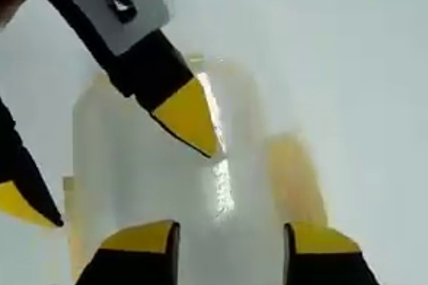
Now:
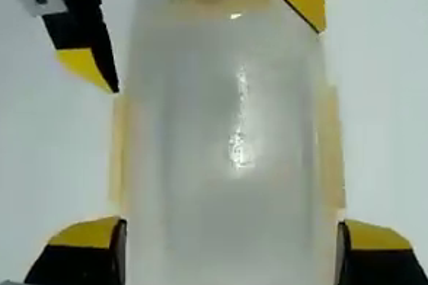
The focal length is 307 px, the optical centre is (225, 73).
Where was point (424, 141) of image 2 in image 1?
[387, 170]
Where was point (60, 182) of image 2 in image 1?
[32, 257]
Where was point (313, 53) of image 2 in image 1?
[258, 102]
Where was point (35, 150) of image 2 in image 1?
[5, 227]
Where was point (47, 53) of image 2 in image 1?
hidden
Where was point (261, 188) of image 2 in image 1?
[224, 244]
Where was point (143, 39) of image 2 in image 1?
[90, 111]
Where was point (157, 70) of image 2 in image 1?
[107, 140]
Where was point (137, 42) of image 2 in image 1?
[85, 114]
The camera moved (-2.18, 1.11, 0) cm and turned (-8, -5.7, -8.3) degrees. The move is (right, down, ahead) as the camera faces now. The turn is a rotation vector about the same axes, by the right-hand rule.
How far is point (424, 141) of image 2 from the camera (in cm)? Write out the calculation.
Match in image 1: (387, 170)
Lens distortion: too large to triangulate
Estimated depth ~ 19.8 cm
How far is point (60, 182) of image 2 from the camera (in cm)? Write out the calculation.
Match in image 1: (32, 257)
Lens distortion: too large to triangulate
Estimated depth ~ 21.8 cm
